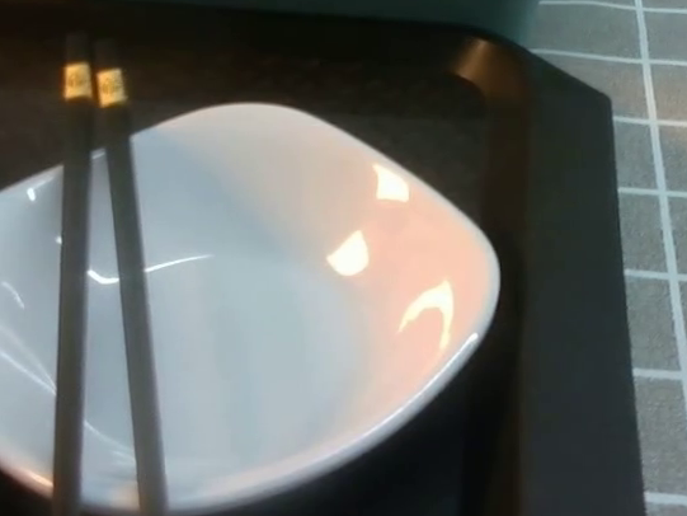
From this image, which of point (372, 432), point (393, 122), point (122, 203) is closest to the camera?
point (372, 432)

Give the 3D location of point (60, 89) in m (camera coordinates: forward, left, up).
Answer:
(0.415, 0.098, 0.059)

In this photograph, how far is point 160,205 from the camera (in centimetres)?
33.6

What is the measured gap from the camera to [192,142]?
1.117ft

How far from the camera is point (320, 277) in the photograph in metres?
0.327

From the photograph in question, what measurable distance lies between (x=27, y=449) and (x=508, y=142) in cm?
18.0

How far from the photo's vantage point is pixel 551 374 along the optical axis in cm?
27.6

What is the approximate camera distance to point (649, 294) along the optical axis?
0.340 meters

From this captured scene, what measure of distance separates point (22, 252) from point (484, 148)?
0.152 metres

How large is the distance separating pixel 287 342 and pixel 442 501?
62mm

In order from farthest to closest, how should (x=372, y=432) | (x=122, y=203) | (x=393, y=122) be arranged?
(x=393, y=122) → (x=122, y=203) → (x=372, y=432)

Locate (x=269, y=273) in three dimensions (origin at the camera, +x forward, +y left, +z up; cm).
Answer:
(32.9, 2.0, -0.4)

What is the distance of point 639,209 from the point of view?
1.209 feet

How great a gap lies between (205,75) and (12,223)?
0.122 metres

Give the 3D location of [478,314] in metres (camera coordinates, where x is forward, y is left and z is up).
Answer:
(0.279, -0.033, -0.014)

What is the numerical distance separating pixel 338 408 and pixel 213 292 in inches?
2.22

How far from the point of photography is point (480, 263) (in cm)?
29.1

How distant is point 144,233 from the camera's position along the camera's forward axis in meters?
0.332

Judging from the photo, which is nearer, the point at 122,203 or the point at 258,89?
the point at 122,203

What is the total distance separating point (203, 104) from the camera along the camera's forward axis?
407 millimetres

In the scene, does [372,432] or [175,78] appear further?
[175,78]

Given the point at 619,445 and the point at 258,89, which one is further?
the point at 258,89

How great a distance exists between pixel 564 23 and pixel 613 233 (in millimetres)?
161
